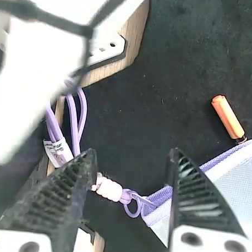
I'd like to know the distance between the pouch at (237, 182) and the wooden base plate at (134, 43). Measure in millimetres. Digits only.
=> 159
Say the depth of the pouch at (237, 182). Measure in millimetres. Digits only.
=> 240
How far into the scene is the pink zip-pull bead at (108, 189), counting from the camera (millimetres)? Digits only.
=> 212
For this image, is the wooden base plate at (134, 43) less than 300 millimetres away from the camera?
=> Yes
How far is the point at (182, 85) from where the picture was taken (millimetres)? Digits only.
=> 221
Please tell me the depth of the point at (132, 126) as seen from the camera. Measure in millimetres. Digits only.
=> 221
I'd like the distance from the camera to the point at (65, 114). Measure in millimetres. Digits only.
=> 214
